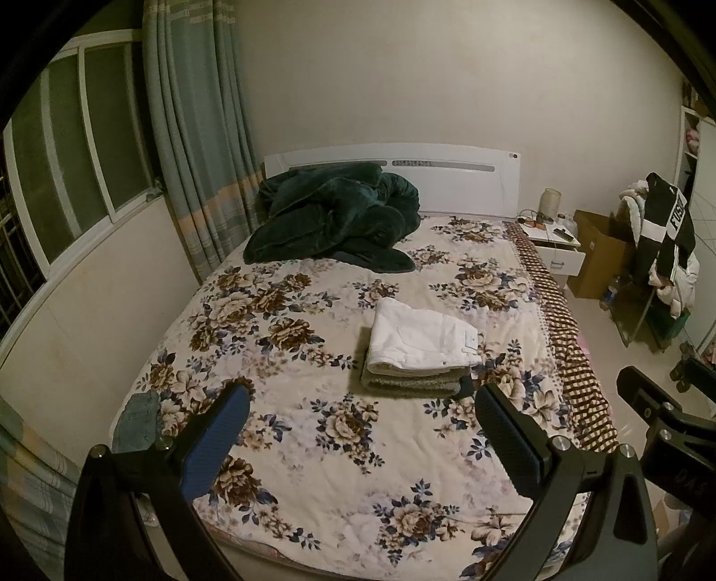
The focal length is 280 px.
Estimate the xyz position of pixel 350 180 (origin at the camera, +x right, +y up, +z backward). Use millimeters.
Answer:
(-45, 593, -1225)

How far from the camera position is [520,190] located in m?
1.57

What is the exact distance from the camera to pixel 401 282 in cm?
114.2

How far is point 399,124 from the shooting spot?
1.47m

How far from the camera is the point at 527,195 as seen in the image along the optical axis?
5.188 ft

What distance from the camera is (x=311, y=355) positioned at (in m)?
0.87

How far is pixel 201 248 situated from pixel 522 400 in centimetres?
165.6

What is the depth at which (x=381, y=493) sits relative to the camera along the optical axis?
542mm

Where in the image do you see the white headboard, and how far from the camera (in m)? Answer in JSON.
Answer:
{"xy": [447, 174], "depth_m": 1.576}

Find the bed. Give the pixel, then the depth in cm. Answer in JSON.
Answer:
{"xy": [313, 491], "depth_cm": 55.5}

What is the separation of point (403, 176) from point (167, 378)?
1.71 metres

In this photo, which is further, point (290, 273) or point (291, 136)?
point (291, 136)

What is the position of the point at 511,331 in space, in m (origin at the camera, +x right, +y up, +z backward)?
(0.538, -0.097, -0.864)

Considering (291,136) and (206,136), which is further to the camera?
(291,136)

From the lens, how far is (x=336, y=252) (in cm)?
128.3

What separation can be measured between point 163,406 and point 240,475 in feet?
1.31

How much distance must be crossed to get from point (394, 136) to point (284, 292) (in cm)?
123.5

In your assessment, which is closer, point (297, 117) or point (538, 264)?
point (538, 264)

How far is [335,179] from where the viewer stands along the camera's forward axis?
4.042 ft
